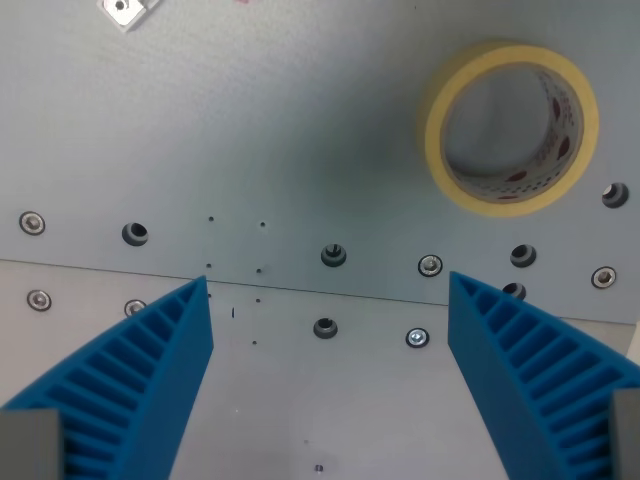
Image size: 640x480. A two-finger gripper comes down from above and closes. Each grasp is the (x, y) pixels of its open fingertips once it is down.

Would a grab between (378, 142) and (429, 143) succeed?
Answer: No

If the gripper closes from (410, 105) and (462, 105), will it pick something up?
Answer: Yes

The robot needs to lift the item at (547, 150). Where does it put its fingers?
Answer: [[525, 89], [568, 41]]

